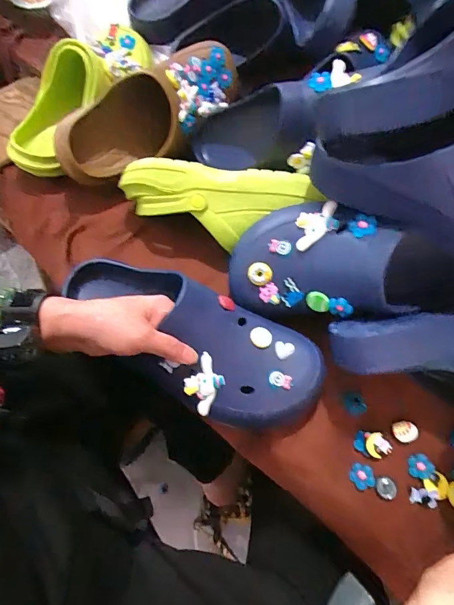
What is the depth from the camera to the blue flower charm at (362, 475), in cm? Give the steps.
Edge pixels: (361, 463), (361, 491)
Physical size parallel to the image plane: about 2.9 cm
Apparent size = 491 - 463 = 28 px
Focal length: about 390 px
Depth = focal length * physical size / apparent size = 390 * 2.9 / 28 = 40.4 cm
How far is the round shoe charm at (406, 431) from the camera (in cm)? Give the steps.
Edge pixels: (391, 432), (418, 432)
Physical size parallel to the image plane: about 3.0 cm
Apparent size = 418 - 391 = 27 px
Depth = focal length * physical size / apparent size = 390 * 3.0 / 27 = 43.3 cm
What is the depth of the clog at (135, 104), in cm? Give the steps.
Edge pixels: (57, 159), (237, 73)
Physical size parallel to the image plane: about 26.9 cm
Apparent size = sqrt((237 - 57)^2 + (159 - 73)^2) = 199 px
Depth = focal length * physical size / apparent size = 390 * 26.9 / 199 = 52.7 cm
